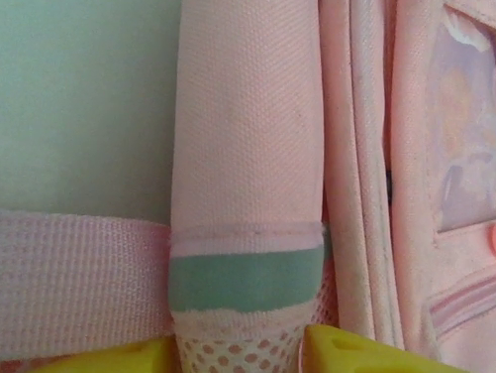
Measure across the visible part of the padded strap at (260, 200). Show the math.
Real size ≈ 3.3 cm
Opposite edges: (171, 200), (321, 200)
Size in the image = 321 − 171 = 150 px
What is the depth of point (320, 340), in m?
0.081
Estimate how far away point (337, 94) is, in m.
0.102
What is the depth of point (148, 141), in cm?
11.2
